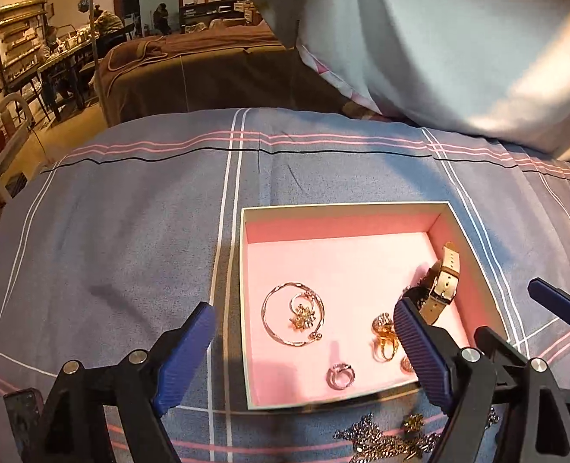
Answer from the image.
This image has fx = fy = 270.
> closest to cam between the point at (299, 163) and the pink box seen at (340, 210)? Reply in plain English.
Closer: the pink box seen at (340, 210)
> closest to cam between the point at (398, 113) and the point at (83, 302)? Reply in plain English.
Closer: the point at (83, 302)
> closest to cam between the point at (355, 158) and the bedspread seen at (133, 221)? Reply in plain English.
Closer: the bedspread seen at (133, 221)
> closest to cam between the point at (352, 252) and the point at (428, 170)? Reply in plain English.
Closer: the point at (352, 252)
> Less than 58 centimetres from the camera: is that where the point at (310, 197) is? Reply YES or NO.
YES
